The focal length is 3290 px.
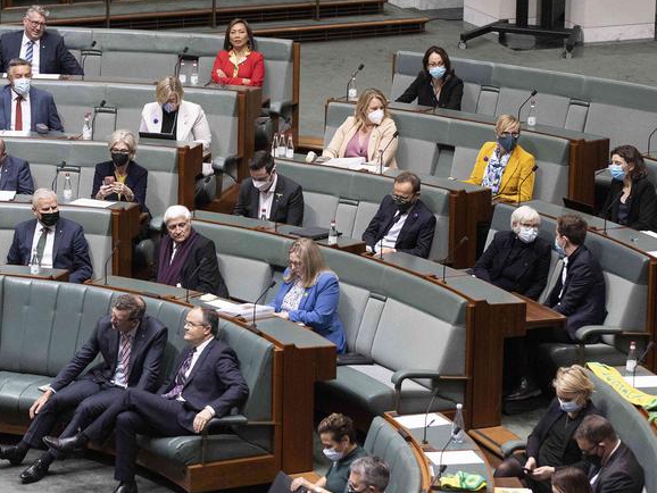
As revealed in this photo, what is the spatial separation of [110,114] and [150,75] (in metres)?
1.97

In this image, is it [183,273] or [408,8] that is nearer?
[183,273]

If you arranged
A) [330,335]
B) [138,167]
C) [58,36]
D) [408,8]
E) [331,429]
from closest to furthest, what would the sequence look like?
[331,429] < [330,335] < [138,167] < [58,36] < [408,8]

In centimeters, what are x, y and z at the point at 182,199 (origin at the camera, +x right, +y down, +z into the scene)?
(-79, -26, 1787)

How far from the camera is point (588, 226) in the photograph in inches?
611

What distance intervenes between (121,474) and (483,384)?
1.72 m

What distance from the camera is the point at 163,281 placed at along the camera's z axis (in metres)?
16.0

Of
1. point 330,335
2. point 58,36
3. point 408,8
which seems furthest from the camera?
point 408,8

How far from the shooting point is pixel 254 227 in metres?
16.2

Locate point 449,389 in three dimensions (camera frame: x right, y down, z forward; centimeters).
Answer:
(52, 61, 1418)

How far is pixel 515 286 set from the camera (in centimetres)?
1560

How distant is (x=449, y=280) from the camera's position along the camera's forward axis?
48.1 feet

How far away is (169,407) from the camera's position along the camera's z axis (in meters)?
13.6

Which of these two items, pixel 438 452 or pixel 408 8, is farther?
pixel 408 8

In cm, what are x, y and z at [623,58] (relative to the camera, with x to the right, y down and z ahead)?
(232, -148, 2586)

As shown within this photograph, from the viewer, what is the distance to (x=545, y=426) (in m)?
12.6

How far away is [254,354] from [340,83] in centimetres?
1120

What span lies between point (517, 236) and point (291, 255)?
1.24m

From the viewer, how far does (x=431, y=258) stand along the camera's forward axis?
16549 millimetres

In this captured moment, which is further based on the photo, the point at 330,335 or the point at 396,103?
the point at 396,103

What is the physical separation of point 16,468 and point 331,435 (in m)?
2.54

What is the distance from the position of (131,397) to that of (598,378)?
80.4 inches

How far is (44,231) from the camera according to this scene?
53.1 feet
